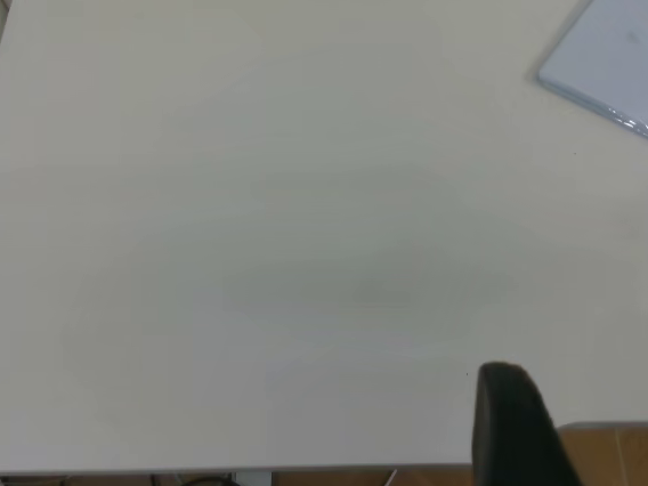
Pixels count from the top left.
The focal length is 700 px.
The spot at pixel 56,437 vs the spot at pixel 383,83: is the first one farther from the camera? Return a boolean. false
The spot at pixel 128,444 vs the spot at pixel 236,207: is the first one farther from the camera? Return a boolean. false
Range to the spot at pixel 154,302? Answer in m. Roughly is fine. approx. 0.49 m
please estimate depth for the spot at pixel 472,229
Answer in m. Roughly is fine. approx. 0.51 m
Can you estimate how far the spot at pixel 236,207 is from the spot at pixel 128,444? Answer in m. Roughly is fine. approx. 0.18 m
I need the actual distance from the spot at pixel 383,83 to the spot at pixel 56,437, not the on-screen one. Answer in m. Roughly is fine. approx. 0.36 m
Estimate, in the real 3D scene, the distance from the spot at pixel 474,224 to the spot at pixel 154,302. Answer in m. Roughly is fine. approx. 0.23 m
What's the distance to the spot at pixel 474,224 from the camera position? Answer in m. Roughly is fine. approx. 0.51 m
